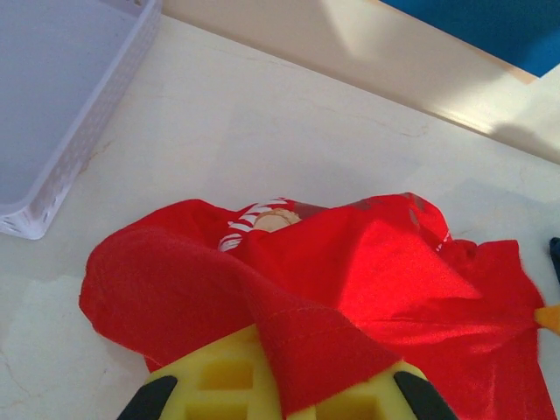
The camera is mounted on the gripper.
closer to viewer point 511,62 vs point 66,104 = Point 66,104.
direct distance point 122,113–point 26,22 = 14.1 centimeters.
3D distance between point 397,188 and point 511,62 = 26.0 centimeters.
